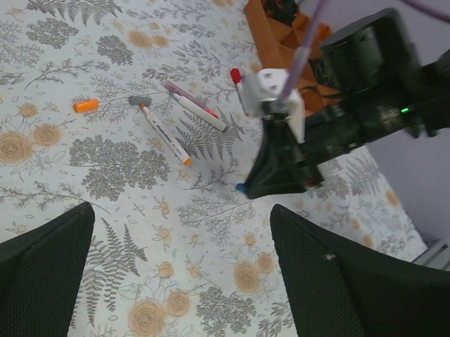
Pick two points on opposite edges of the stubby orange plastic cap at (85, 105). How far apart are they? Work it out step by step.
Actual size ≈ 3.2 cm
Edges: (74, 108), (99, 103)
Apparent size = √((99 - 74)² + (108 - 103)²) = 25 px
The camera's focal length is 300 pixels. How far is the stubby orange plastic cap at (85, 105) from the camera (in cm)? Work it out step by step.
Depth = focal length × actual size / apparent size = 300 × 3.2 / 25 = 38.4 cm
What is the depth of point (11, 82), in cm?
36.6
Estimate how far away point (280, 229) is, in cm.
13.4
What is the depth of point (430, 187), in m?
0.688
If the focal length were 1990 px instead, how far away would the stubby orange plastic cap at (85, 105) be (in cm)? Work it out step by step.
Depth = focal length × actual size / apparent size = 1990 × 3.2 / 25 = 254.7 cm
